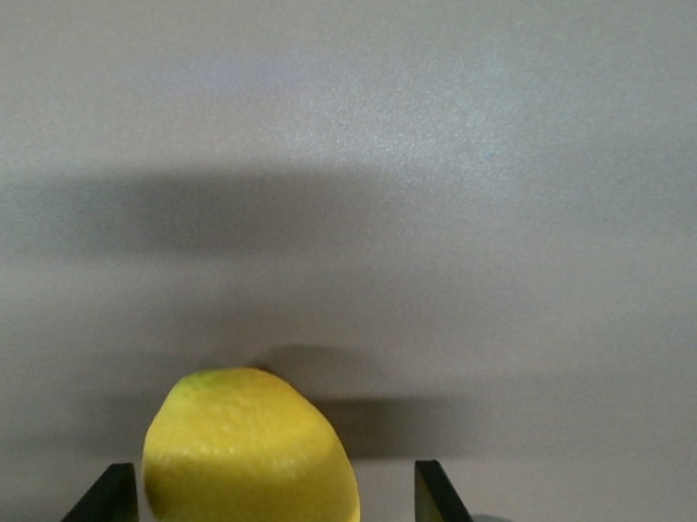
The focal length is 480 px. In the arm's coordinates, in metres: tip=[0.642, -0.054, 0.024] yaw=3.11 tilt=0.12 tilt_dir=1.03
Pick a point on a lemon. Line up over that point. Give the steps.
Lemon: pixel (251, 483)
Spot straight below the gripper: (276, 468)
Offset right in the image ≈ -0.004 m
Offset up in the image ≈ 0.013 m (measured in the arm's xy plane; from this camera angle, the point appears below the landing spot)
Image right, in the arm's axes = (cos(yaw), sin(yaw)) = (cos(3.11), sin(3.11)) = (-1.000, 0.032)
Image up, in the arm's axes = (-sin(yaw), cos(yaw)) = (-0.032, -1.000)
Move = offset right × image right + offset up × image up = -0.004 × (-1.000, 0.032) + 0.013 × (-0.032, -1.000) = (0.004, -0.013) m
Goal = tip + move = (0.642, -0.054) + (0.004, -0.013) = (0.646, -0.067) m
Distance to move = √(0.004² + (-0.013)²) = 0.014 m
Already lined up (within 0.02 m)? 0.014 < 0.02, so yes
